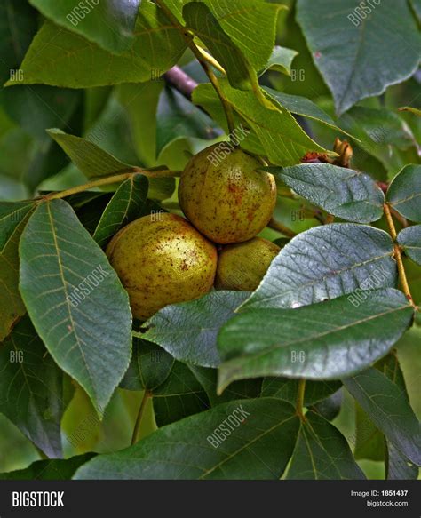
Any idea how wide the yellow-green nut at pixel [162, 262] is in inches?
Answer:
~1.5 in
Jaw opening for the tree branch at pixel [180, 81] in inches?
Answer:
~0.4 in
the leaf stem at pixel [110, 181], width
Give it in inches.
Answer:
~0.1 in
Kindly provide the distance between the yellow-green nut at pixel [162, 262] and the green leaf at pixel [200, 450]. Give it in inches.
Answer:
~2.7 in
